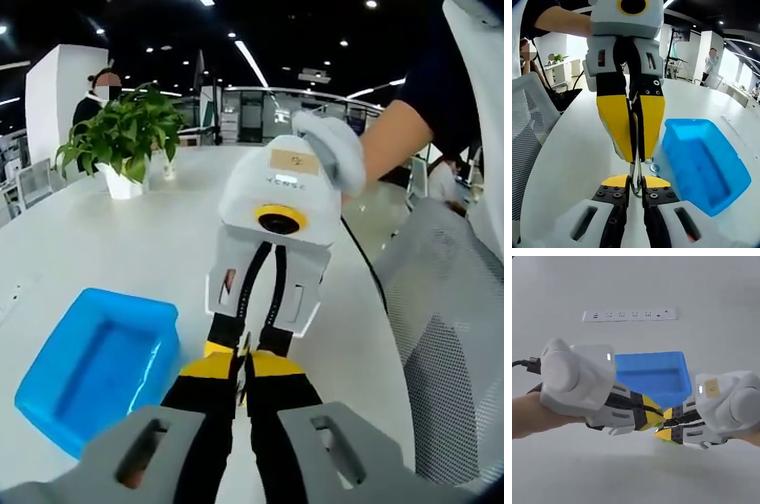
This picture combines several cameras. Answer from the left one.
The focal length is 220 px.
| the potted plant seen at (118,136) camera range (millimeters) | 425 |
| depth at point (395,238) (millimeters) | 322 |
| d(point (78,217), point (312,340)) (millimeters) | 641 |
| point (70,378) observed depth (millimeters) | 142 |
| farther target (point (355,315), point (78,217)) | point (78,217) |
